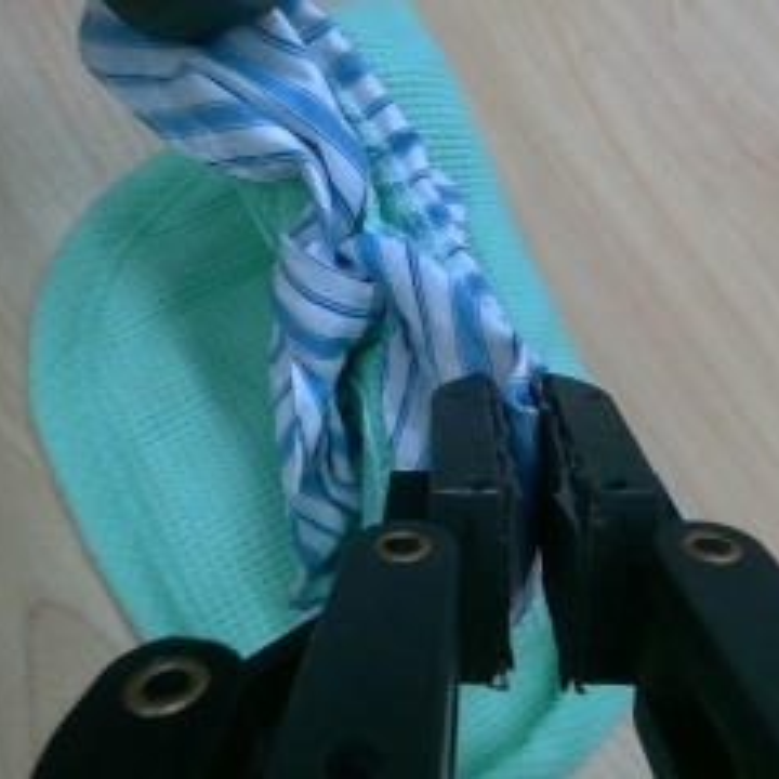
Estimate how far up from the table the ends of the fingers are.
The fingertips are 0.062 metres off the table.

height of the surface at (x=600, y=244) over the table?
The surface at (x=600, y=244) is 0.000 metres above the table.

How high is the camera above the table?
The camera is 0.159 metres above the table.

